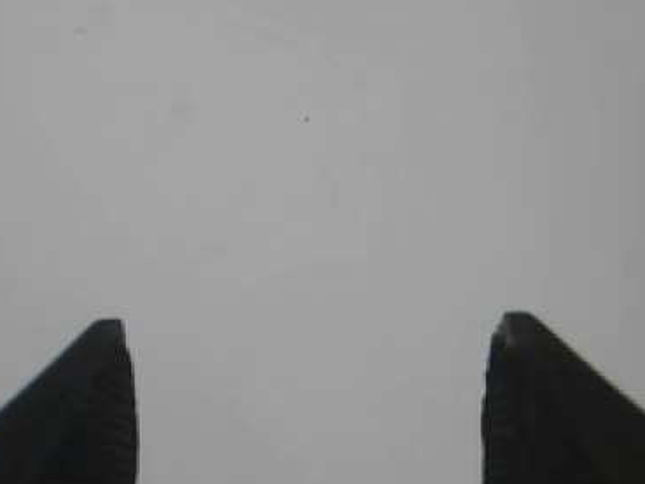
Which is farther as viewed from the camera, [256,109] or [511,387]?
[256,109]

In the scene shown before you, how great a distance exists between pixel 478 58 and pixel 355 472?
0.234 meters

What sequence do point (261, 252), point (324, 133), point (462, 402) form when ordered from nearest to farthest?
point (462, 402)
point (261, 252)
point (324, 133)

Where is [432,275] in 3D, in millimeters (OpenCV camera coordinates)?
(49, 15, 387)

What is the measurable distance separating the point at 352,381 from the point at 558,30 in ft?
0.789

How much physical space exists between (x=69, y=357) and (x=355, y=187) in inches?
12.36

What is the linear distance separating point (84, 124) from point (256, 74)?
0.304 ft

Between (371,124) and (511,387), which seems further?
(371,124)

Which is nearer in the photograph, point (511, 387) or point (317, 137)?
point (511, 387)

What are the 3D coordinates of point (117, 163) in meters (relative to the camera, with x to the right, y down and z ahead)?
(-0.100, -0.038, 0.417)

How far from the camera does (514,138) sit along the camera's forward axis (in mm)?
430

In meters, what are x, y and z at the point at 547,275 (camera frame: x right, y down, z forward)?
(0.101, 0.014, 0.388)

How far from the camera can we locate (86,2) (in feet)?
1.571

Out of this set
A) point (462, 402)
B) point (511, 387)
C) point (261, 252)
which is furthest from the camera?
point (261, 252)

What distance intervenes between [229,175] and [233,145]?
1.9 centimetres

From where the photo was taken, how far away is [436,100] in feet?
1.456

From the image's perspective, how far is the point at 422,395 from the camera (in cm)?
35.7

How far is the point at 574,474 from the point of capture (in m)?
0.090

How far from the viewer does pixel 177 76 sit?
45.0cm

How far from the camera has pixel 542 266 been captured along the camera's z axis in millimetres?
391

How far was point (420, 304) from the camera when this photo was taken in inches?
14.93

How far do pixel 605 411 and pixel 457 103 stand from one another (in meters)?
0.363

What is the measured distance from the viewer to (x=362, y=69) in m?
0.455
